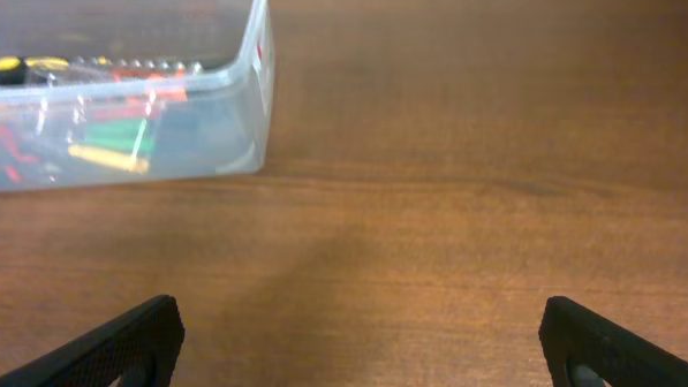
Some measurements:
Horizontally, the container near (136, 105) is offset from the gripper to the left.
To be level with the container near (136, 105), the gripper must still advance 15.2cm.
